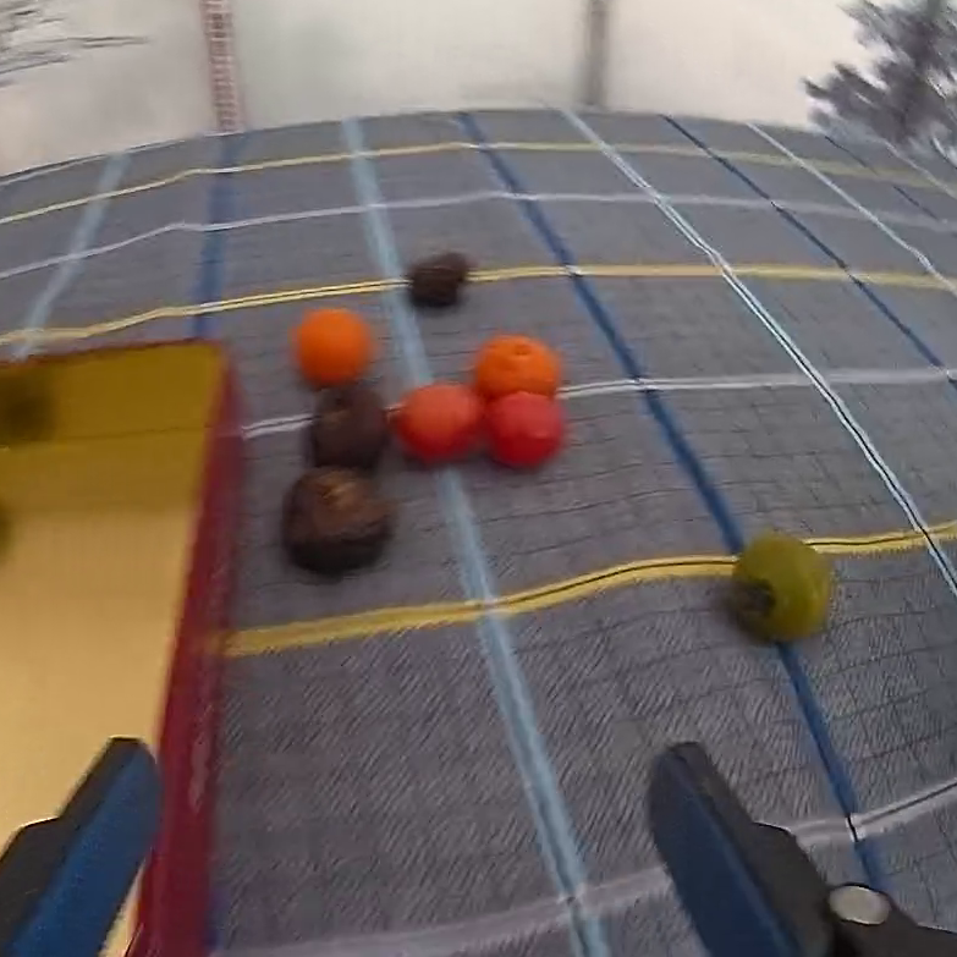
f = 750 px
To keep a tool well away from the green fruit at [782, 581], on which side of the dark brown fruit at [335, 509] should it wait, right or left in the image?

left

Which way, leftward or rightward in the camera's view, must the dark brown fruit at [335, 509] be slid to knock into the green fruit at [782, 581]?

rightward

